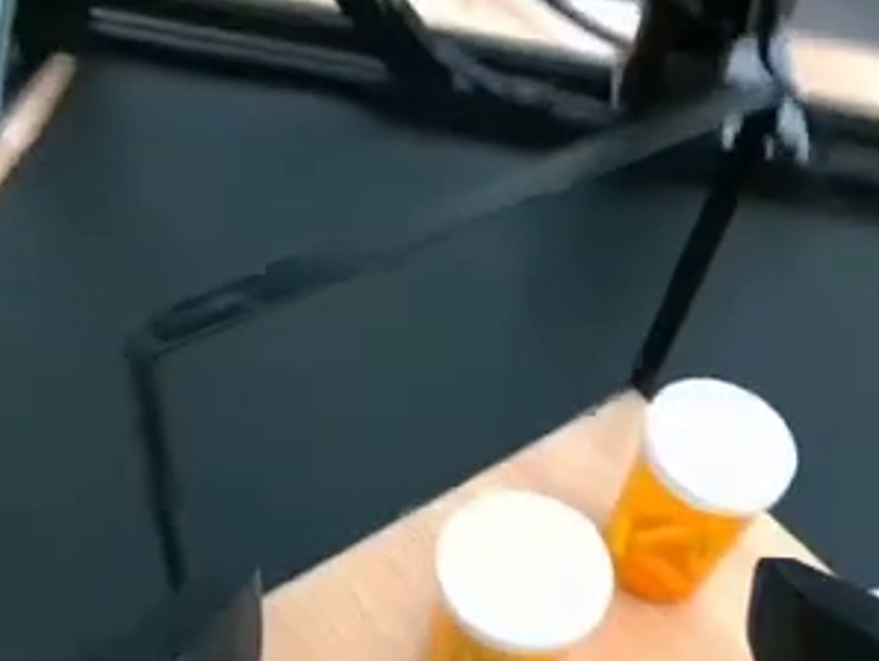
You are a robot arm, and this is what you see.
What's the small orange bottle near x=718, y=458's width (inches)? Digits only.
1.5
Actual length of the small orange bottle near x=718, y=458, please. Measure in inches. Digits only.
3.0
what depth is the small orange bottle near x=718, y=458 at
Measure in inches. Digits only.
10.9
